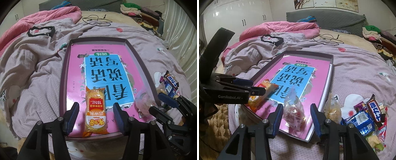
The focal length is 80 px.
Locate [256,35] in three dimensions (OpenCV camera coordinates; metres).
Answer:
(-0.417, -0.466, 0.648)

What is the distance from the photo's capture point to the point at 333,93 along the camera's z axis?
0.621ft

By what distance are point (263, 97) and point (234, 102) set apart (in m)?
0.102

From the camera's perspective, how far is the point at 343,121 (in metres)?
0.124

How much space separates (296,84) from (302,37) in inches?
20.50

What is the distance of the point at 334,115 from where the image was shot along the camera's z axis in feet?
0.361

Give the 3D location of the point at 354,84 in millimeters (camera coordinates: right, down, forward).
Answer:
(167, 12, 192)

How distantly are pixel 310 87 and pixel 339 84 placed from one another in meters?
0.088

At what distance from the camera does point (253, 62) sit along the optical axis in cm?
36.6

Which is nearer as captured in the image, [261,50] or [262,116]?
[262,116]

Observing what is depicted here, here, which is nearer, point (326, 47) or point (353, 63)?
point (353, 63)

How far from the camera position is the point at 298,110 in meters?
0.098

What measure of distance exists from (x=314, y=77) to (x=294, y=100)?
0.481 ft

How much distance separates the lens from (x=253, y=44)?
0.376m

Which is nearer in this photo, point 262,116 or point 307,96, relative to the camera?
point 262,116

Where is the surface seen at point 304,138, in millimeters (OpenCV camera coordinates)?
(12, 108, 118)

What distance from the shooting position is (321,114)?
8.7 centimetres

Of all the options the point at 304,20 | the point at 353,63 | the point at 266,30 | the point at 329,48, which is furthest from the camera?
the point at 304,20

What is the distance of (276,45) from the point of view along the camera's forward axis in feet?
1.397

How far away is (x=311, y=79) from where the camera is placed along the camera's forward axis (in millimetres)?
235

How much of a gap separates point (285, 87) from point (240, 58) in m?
0.297

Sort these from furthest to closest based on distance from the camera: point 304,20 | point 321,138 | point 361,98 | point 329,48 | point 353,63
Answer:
point 304,20, point 329,48, point 353,63, point 361,98, point 321,138

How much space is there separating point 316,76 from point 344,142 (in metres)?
0.208
